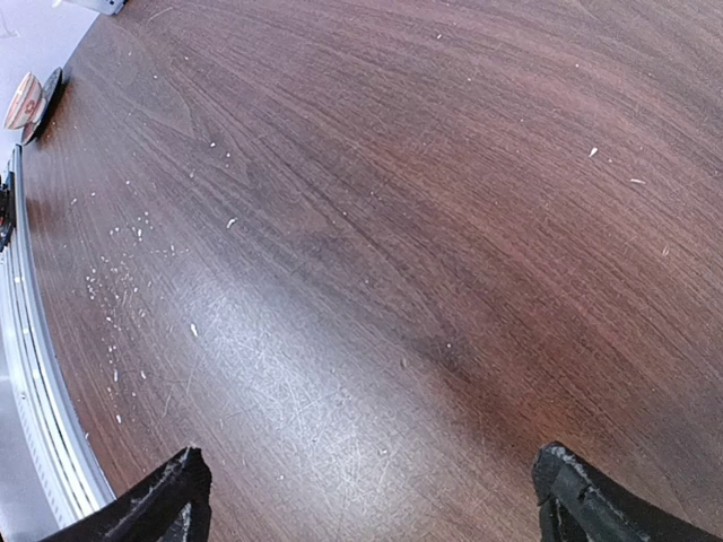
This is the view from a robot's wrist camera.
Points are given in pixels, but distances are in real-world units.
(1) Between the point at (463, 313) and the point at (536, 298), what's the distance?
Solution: 3.1 cm
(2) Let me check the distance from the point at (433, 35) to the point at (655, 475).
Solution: 24.2 cm
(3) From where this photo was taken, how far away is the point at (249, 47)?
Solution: 25.0 cm
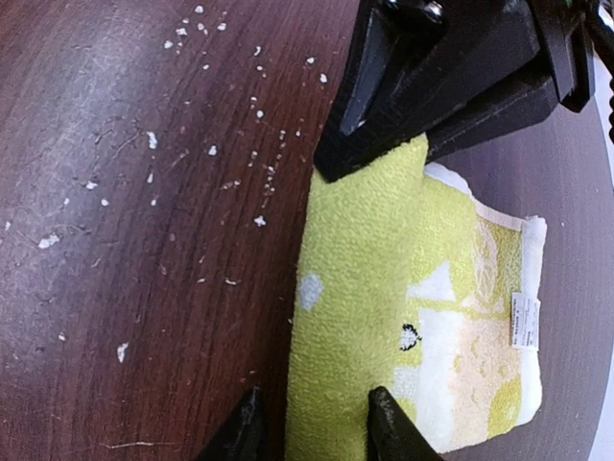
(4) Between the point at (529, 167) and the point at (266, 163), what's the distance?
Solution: 20.6 cm
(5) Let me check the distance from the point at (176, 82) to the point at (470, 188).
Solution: 15.4 cm
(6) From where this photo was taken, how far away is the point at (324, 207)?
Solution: 9.6 cm
